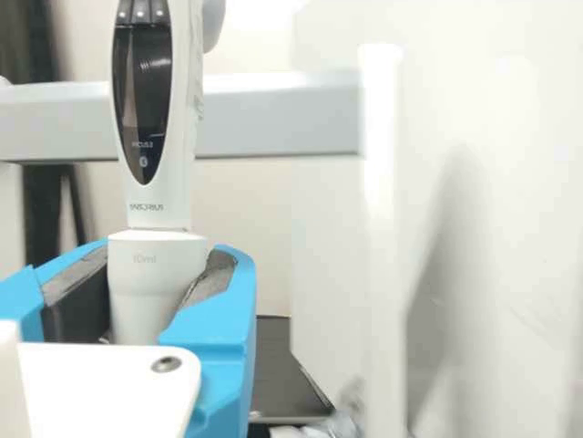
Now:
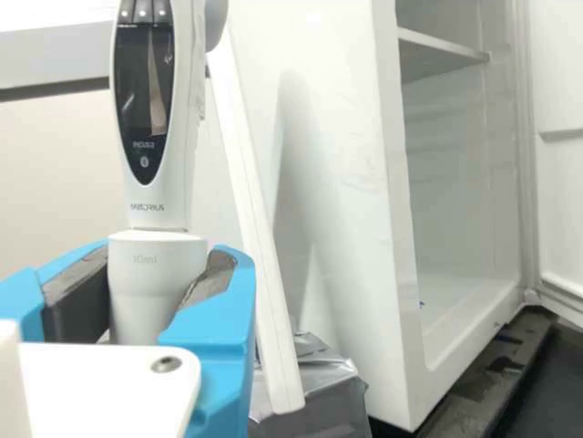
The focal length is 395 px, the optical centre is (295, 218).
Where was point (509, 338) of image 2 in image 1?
out of view
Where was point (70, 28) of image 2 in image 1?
[227, 100]
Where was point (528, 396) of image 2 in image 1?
out of view
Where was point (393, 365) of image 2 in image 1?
out of view
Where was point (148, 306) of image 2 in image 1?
moved
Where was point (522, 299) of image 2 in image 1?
out of view
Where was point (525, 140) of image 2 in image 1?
out of view
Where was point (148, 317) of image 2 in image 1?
moved
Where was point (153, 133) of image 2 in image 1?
moved
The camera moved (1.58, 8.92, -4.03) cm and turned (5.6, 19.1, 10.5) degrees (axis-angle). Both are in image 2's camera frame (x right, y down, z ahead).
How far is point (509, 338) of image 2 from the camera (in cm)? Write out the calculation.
Match in image 1: out of view, so can't triangulate
Depth ≈ 48.6 cm
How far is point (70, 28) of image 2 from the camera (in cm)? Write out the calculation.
Match in image 1: (227, 100)
Lens distortion: small
With the camera's turn undone = (227, 100) rotated by (-5.6, -19.1, -10.5) degrees = (61, 157)
Disparity in y = 157 − 28 = 129 px
Pixels from centre = 157 − 218 = -61 px
Depth = (focal length × move down − pixels from centre × move ahead) ÷ disparity = (395 × 8.92 − (-61) × (-4.03)) ÷ 129 = (3523.4 − 245.83) ÷ 129 = 3277.57 ÷ 129 = 25.4 cm
